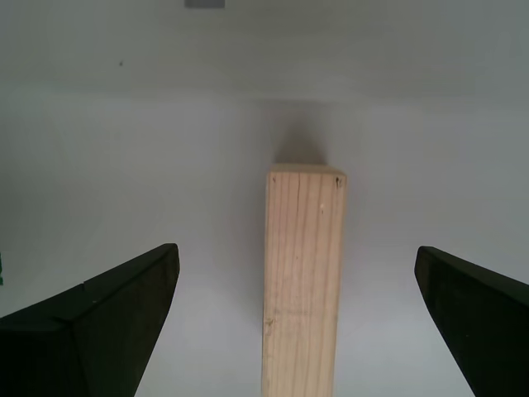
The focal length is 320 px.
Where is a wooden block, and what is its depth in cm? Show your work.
Location: (306, 202)
Edge pixels: (264, 280), (338, 282)
Size in pixels = sqrt((338 - 264)^2 + (282 - 280)^2) = 74 px
Physical size ≈ 3.5 cm
Distance = focal length * physical size / size in pixels = 320 * 3.5 / 74 = 15.1 cm
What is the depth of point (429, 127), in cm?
19.5
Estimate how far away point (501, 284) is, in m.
0.076
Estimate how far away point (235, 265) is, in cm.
21.7
